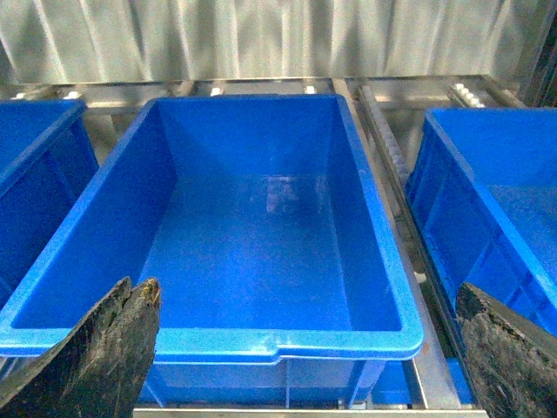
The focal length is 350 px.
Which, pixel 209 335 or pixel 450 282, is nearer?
pixel 209 335

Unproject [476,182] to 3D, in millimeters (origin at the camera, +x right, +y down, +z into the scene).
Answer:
(255, -40, 445)

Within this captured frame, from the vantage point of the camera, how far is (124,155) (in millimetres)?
513

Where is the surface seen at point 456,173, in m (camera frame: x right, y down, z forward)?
(0.251, -0.056, 0.488)

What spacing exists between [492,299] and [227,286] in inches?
18.17

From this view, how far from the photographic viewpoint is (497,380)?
8.0 centimetres

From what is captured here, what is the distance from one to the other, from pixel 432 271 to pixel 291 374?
0.972ft

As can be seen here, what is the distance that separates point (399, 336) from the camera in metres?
0.272

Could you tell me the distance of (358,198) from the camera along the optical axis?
47.2cm

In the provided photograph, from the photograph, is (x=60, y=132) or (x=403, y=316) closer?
(x=403, y=316)

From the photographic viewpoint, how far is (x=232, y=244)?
1.948 ft

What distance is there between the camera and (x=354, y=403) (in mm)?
374

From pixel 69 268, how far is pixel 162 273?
0.618 ft

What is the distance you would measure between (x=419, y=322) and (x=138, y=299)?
0.259 m

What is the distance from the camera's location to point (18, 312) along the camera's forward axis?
0.955 ft

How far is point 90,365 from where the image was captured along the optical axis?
0.231 ft

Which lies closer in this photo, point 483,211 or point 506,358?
point 506,358

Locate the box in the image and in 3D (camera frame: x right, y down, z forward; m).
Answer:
[278,186], at (0.000, -0.055, 0.724)
